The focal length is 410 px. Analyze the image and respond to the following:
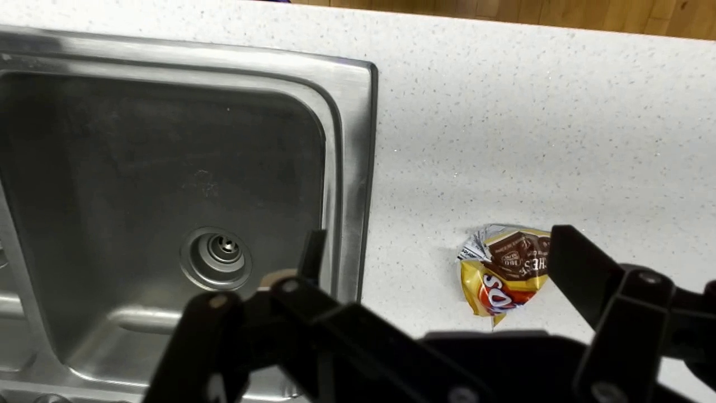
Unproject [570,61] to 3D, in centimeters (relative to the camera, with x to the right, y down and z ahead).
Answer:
(18.6, -12.5, 36.3)

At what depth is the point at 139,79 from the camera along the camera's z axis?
0.400 meters

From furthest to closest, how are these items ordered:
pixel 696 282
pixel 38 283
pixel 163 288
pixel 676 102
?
pixel 163 288, pixel 38 283, pixel 696 282, pixel 676 102

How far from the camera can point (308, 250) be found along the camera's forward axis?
0.457 ft

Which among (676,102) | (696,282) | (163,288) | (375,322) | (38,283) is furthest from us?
(163,288)

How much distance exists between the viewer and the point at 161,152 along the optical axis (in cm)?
56.2

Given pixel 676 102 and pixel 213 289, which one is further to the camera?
pixel 213 289

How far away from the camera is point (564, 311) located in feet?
1.505

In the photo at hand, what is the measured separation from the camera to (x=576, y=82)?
1.211 feet

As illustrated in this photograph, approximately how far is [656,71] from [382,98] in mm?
242

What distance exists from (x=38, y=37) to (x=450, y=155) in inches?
15.61

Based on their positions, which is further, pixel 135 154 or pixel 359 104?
pixel 135 154

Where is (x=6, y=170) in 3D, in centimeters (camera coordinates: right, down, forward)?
(-40.2, -3.5, 46.7)

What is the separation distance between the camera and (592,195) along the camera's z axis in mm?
406

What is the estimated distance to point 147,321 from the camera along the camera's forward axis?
668mm

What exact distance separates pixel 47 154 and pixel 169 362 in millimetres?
572

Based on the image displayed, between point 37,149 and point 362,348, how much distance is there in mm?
591

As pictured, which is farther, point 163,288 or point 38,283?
point 163,288

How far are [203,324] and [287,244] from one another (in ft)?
1.693

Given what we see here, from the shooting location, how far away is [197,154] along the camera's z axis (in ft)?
1.834

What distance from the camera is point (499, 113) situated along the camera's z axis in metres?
0.383

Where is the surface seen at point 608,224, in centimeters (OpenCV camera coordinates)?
(25.1, 2.2, 41.7)

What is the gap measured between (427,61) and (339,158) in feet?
0.403
